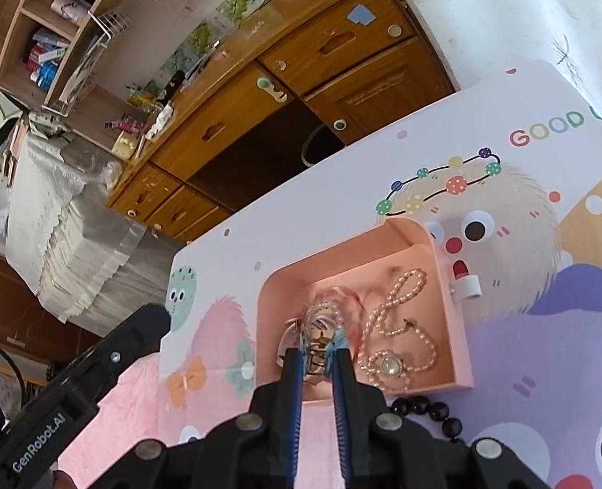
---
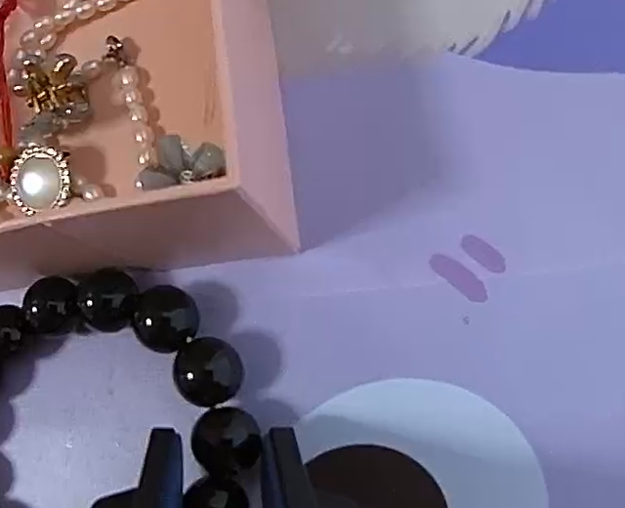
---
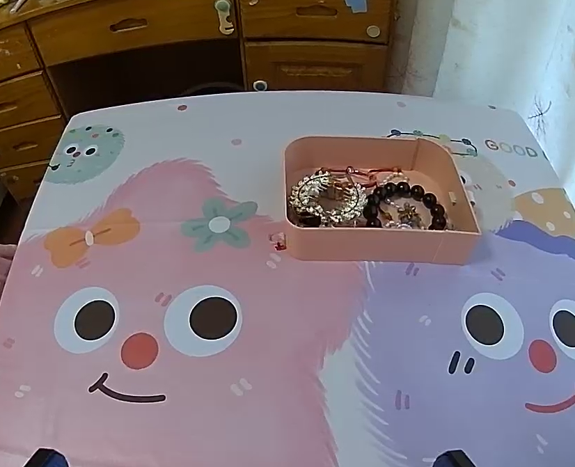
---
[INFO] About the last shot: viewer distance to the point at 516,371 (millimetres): 328
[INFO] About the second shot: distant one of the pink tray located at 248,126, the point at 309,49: point at 309,49
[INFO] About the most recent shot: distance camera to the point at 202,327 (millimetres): 353
